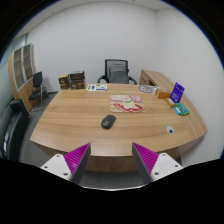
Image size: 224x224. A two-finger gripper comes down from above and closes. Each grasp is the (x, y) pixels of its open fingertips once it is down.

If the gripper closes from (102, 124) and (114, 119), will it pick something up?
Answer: No

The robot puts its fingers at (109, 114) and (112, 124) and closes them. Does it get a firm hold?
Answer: No

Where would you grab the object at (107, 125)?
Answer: [[101, 119], [115, 124]]

